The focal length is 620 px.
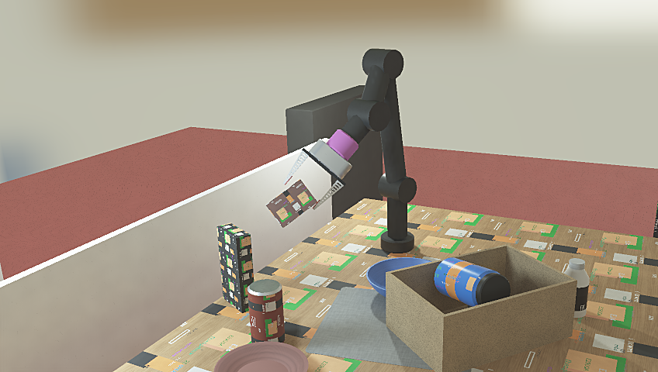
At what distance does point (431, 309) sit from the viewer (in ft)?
3.562

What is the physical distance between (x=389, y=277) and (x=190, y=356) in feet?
1.348

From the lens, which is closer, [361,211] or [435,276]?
[435,276]

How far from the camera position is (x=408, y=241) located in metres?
1.603

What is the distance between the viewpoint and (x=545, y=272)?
1.234 metres

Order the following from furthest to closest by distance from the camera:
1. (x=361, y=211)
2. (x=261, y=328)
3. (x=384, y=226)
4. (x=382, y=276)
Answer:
(x=361, y=211)
(x=384, y=226)
(x=382, y=276)
(x=261, y=328)

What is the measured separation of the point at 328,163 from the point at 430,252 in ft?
1.362

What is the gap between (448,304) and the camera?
4.286ft

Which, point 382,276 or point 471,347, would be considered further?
point 382,276

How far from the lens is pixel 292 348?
3.797ft

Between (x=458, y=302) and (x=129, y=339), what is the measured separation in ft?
2.348

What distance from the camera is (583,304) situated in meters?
1.262

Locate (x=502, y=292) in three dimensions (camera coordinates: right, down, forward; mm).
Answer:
(319, 196, 1140)

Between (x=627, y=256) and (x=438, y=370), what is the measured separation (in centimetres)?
73.0

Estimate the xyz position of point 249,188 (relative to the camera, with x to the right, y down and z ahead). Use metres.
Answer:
(-0.216, 0.007, 1.683)

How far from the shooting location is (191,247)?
1.495 metres

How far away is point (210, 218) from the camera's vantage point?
1.549 m

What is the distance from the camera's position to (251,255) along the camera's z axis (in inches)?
51.58

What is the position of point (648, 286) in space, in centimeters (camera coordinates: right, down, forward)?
(71.7, 22.6, 139.0)

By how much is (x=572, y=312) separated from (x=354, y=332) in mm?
420

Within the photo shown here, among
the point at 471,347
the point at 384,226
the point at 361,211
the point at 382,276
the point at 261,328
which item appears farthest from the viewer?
the point at 361,211

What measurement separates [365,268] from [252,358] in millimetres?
456

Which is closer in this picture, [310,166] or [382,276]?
[382,276]
